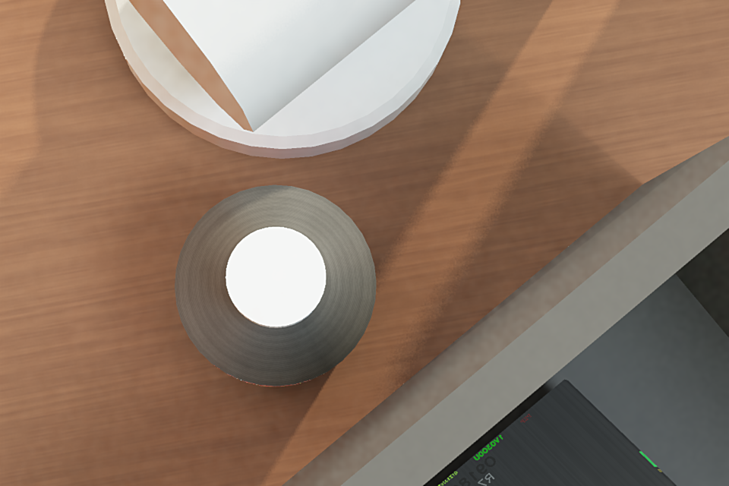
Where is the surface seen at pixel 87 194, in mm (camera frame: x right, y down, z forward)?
(-105, -19, 669)

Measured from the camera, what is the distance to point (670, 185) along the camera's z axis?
544 mm

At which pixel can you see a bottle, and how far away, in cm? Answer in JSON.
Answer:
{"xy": [275, 285], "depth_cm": 53.1}

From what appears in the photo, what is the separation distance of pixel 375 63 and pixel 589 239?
10.3cm

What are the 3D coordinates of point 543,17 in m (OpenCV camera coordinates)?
(0.069, -0.087, 0.684)

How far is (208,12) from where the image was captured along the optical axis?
506mm

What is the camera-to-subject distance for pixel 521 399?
17.73 inches

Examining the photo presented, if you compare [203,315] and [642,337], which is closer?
[203,315]

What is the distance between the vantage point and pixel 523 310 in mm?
529

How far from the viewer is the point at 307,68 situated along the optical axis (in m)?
0.538

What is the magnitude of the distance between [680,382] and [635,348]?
0.021 meters

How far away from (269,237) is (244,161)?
14.5 cm

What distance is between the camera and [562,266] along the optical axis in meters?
0.589

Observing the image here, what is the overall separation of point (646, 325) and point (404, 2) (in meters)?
0.188

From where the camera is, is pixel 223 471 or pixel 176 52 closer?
pixel 176 52

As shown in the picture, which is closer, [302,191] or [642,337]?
[302,191]

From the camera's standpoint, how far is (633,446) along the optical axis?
0.613m

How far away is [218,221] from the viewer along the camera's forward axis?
566mm
